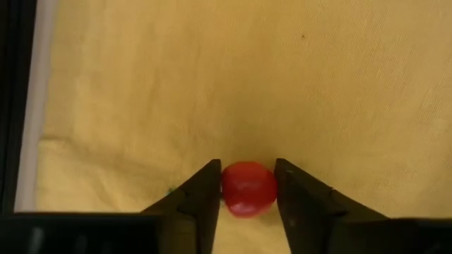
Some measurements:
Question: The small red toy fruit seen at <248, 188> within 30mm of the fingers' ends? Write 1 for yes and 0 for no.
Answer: 1

